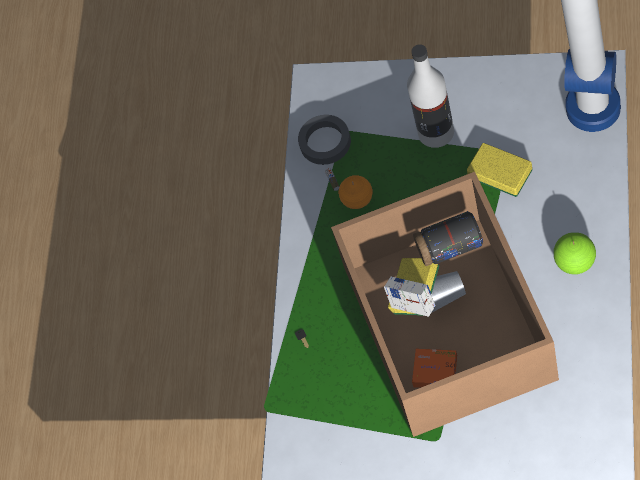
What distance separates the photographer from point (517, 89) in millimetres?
4048

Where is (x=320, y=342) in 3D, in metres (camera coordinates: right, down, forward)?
(0.001, 0.203, 3.840)

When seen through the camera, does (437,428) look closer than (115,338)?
Yes

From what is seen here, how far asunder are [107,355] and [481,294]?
1247mm

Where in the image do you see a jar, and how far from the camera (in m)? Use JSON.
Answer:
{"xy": [448, 238], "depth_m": 3.703}

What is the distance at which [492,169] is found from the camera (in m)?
3.929

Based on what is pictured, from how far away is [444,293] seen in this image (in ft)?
12.403

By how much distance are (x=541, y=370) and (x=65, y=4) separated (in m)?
2.156

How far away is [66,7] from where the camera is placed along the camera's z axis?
5.271 meters

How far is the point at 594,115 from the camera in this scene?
155.38 inches

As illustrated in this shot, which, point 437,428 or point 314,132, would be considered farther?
point 314,132

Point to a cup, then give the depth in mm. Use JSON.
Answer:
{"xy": [447, 289], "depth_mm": 3781}

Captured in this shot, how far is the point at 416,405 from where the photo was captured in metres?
3.600

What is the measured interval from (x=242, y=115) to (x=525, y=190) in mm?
1263

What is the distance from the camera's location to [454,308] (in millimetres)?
3824

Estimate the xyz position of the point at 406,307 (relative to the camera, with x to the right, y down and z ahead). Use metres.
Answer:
(0.166, 0.129, 3.712)

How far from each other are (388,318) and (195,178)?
1232 millimetres

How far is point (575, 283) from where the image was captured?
3811 mm

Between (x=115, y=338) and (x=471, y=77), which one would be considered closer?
(x=471, y=77)
